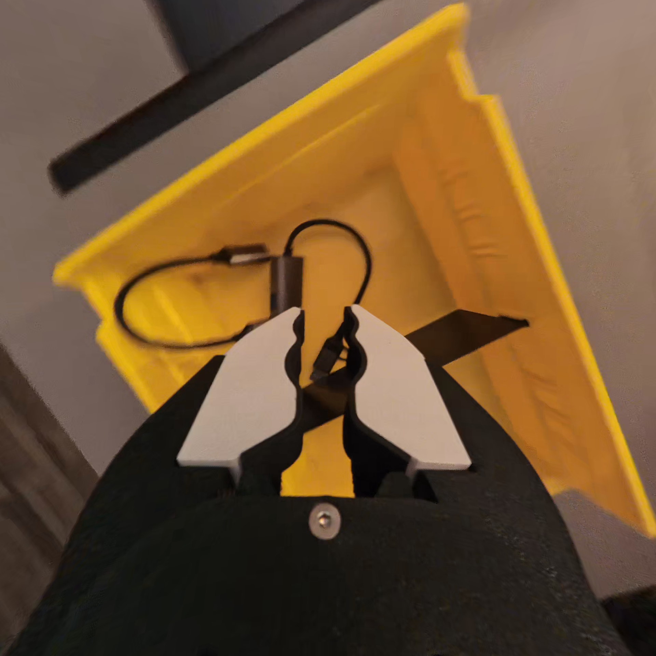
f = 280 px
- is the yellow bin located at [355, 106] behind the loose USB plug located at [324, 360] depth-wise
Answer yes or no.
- No.
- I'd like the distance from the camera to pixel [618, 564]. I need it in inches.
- Roughly 10.9 inches.
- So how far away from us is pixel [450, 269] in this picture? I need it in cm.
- Roughly 20.7 centimeters.
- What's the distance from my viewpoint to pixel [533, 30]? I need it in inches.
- Roughly 7.4 inches.
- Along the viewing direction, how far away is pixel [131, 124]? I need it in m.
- Roughly 0.213 meters.
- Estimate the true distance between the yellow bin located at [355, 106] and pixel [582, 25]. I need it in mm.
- Roughly 196 millimeters.
